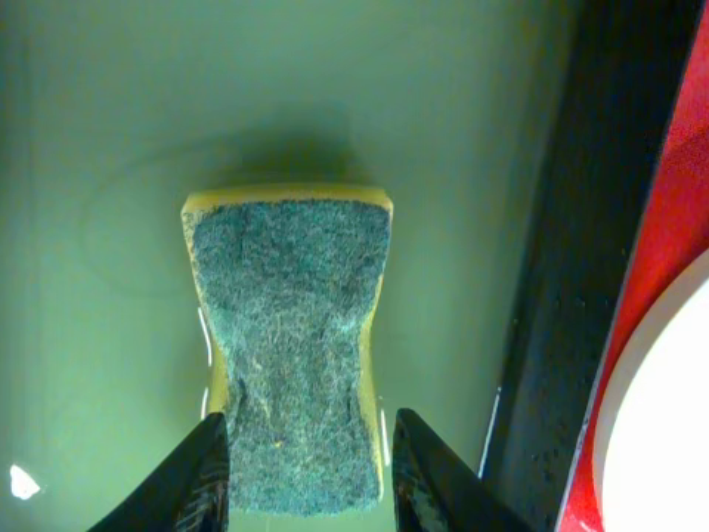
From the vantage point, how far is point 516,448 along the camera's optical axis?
152mm

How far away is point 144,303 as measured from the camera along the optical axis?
0.14 metres

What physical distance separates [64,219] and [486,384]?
143 millimetres

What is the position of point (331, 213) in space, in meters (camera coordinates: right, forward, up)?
(-0.006, 0.122, 0.013)

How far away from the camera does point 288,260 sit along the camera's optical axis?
0.401 feet

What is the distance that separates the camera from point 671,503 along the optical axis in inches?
7.14

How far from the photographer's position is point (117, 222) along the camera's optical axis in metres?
0.14

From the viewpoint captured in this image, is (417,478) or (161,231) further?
(161,231)

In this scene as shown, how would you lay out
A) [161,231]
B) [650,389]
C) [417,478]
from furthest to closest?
[650,389], [161,231], [417,478]

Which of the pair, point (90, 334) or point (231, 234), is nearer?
point (231, 234)

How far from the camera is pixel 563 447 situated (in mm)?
133

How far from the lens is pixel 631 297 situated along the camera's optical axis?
0.528 ft

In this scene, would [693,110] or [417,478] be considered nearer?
[417,478]

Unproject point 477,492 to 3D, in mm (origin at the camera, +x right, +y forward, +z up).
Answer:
(16, 65, -30)

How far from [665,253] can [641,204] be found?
5.7 cm

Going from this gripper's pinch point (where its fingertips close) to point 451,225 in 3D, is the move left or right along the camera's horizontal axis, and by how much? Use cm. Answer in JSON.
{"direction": "right", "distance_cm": 3.8}

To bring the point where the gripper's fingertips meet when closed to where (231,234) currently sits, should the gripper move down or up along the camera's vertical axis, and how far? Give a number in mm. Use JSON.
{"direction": "up", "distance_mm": 42}

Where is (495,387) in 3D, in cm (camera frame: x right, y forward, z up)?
(4.6, 16.2, -4.0)

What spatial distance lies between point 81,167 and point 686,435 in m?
0.22

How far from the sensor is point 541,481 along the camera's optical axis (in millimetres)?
140

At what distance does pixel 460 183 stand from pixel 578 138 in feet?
0.11

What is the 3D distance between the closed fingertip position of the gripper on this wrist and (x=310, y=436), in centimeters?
4.3

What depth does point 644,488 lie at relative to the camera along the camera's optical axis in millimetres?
178

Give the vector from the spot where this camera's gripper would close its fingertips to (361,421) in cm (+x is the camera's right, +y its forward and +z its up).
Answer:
(1.0, 4.4, -1.1)

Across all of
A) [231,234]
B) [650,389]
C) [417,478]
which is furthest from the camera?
[650,389]

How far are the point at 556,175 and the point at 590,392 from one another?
0.199ft

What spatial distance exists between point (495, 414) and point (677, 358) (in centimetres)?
6.3
